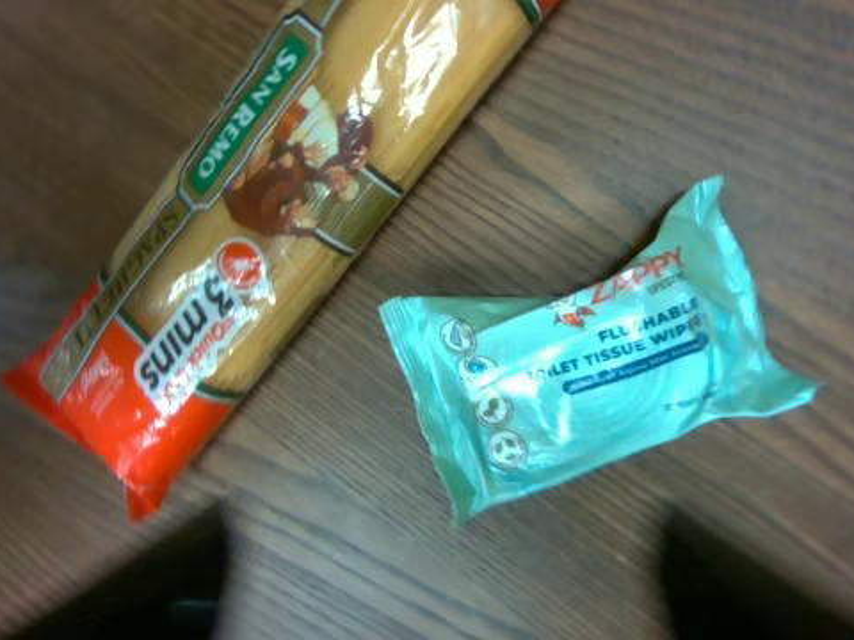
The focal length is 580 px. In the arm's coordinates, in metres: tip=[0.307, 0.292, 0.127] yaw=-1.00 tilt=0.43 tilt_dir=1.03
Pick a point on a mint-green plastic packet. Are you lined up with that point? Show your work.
Mint-green plastic packet: at (559, 383)
Where the gripper would land: (503, 404)
Error right in the image: about 0.018 m
Error up in the image: about 0.008 m
Image right, in the arm's axes = (cos(yaw), sin(yaw)) = (cos(-1.00), sin(-1.00)) = (0.540, -0.841)
Image up, in the arm's axes = (-sin(yaw), cos(yaw)) = (0.841, 0.540)
Move = error right * image right + error up * image up = 0.018 * (0.540, -0.841) + 0.008 * (0.841, 0.540) = (0.016, -0.011) m
Target = tip + move = (0.307, 0.292) + (0.016, -0.011) = (0.323, 0.281) m
Length of the move = sqrt(0.016^2 + (-0.011)^2) = 0.019 m
Lined up (within 0.02 m)? 0.019 < 0.02, so yes
